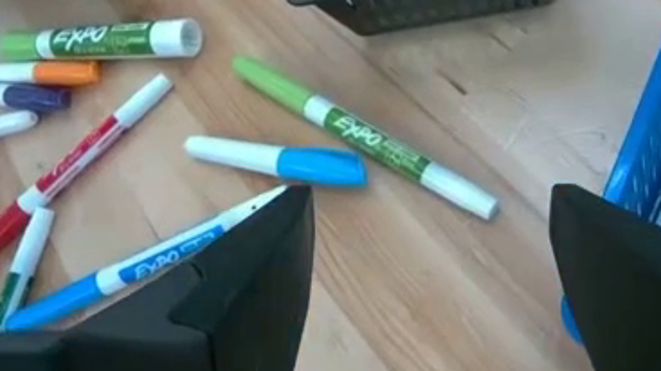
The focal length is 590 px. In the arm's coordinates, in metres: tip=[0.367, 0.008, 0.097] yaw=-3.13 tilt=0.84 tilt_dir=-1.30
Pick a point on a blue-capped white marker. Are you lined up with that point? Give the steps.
Blue-capped white marker: at (328, 166)
Where the gripper would land if lowered vertically: (496, 287)
Offset right in the image ~ -0.060 m
Offset up in the image ~ 0.048 m
Image right, in the arm's axes = (cos(yaw), sin(yaw)) = (cos(-3.13), sin(-3.13)) = (-1.000, -0.012)
Image up, in the arm's axes = (-sin(yaw), cos(yaw)) = (0.012, -1.000)
Move = offset right * image right + offset up * image up = -0.060 * (-1.000, -0.012) + 0.048 * (0.012, -1.000) = (0.061, -0.047) m
Goal = tip + move = (0.367, 0.008) + (0.061, -0.047) = (0.428, -0.039) m
Distance to move = sqrt(0.061**2 + (-0.047)**2) = 0.077 m
Lined up (within 0.02 m)? 0.077 >= 0.02, so no
